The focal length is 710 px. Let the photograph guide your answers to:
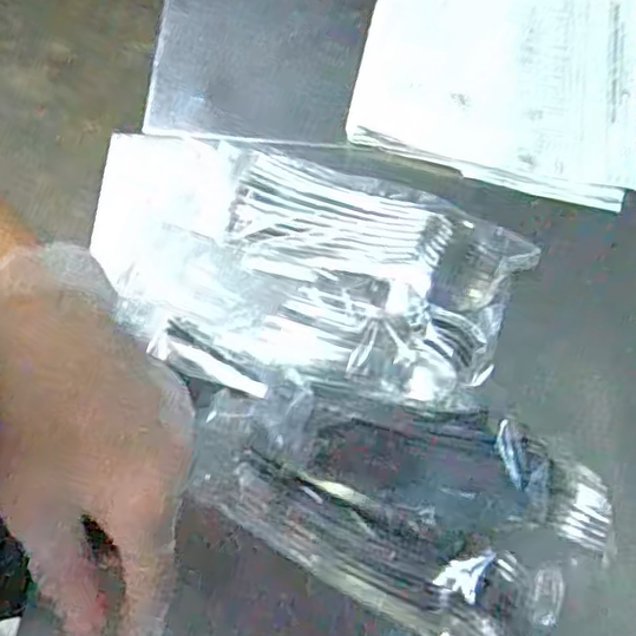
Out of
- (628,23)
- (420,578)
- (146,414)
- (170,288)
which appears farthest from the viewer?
(628,23)

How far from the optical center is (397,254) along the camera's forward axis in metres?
0.53

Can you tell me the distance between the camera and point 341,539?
45.7 cm

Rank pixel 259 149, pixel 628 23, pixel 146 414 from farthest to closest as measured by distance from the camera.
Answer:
pixel 628 23, pixel 259 149, pixel 146 414

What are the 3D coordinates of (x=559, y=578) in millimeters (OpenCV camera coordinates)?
(144, 156, 457)

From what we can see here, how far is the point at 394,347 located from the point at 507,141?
0.21 metres

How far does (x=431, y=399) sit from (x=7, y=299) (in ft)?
0.99

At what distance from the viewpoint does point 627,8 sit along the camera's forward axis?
25.13 inches

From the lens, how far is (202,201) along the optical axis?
1.767 ft

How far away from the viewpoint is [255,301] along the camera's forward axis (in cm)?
51.1

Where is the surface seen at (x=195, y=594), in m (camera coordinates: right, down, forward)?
(-0.076, 0.170, 0.451)

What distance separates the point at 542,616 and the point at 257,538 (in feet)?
0.57

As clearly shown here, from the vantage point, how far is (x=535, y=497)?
46.7cm

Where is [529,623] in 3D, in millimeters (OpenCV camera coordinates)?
(124, 180, 451)

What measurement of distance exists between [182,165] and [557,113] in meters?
0.31

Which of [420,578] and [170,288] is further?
[170,288]

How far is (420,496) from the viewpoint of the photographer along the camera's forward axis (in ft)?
1.50

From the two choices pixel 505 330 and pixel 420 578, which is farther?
pixel 505 330

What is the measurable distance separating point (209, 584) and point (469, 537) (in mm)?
162

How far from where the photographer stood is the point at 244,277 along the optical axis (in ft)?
1.70

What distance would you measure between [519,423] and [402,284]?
0.394 feet

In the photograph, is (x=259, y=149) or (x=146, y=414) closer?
(x=146, y=414)

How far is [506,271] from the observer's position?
0.53 metres
